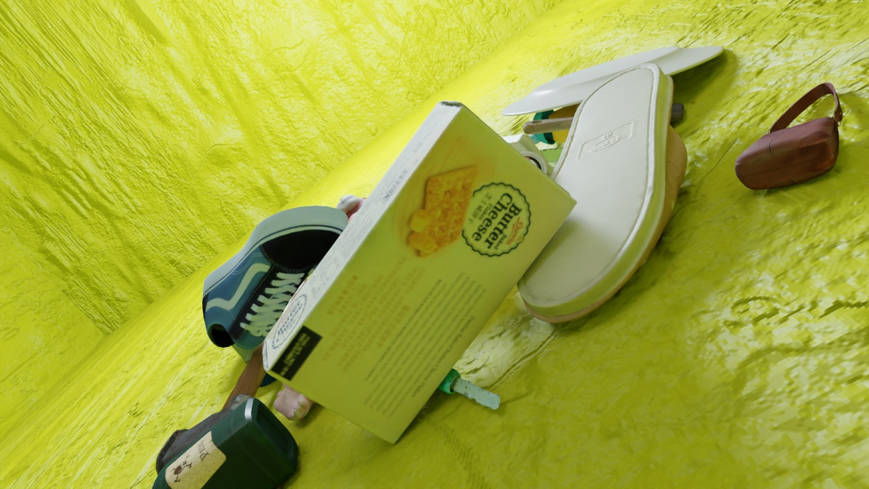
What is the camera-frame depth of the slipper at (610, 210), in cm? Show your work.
Edges: (653, 63), (566, 322)
Real size across the line of sight ≈ 20.6 cm
Apparent size = √((653 - 566)² + (322 - 63)²) = 273 px
Focal length ≈ 620 px
Depth = focal length · real size / apparent size = 620 · 20.6 / 273 = 46.8 cm
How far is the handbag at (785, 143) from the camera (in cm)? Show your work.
Edges: (743, 184), (837, 94)
Real size across the line of sight ≈ 8.4 cm
Apparent size = √((837 - 743)² + (184 - 94)²) = 130 px
Depth = focal length · real size / apparent size = 620 · 8.4 / 130 = 40.1 cm
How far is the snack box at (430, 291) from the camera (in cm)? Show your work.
Edges: (512, 146), (320, 404)
Real size across the line of sight ≈ 21.7 cm
Apparent size = √((512 - 320)² + (404 - 146)²) = 322 px
Depth = focal length · real size / apparent size = 620 · 21.7 / 322 = 41.8 cm
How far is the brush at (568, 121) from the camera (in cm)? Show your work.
Edges: (523, 126), (684, 111)
Real size across the line of sight ≈ 15.3 cm
Apparent size = √((684 - 523)² + (126 - 111)²) = 162 px
Depth = focal length · real size / apparent size = 620 · 15.3 / 162 = 58.6 cm
